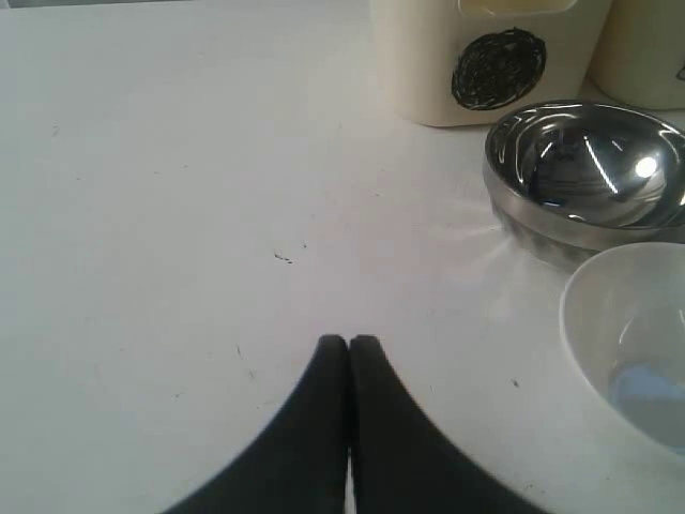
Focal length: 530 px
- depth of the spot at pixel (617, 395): 24.4cm
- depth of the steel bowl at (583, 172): 32.1cm
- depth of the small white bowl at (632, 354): 26.1cm
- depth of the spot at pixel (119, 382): 25.5cm
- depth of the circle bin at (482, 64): 37.6cm
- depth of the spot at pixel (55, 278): 30.9cm
